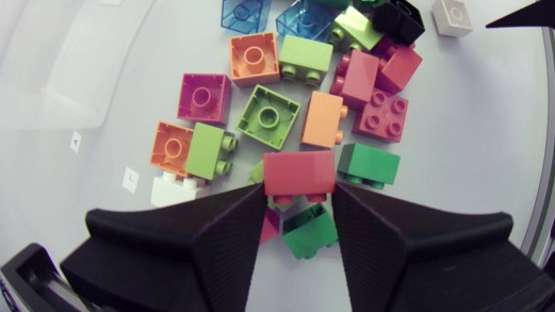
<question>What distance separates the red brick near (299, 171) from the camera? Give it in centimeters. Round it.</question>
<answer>10</answer>
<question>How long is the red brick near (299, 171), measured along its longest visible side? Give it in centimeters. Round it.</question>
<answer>3</answer>
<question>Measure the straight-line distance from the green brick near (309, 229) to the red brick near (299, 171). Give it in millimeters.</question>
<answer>53</answer>
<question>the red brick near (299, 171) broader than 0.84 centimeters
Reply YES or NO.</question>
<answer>YES</answer>
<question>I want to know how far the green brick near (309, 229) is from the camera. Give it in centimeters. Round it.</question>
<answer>13</answer>
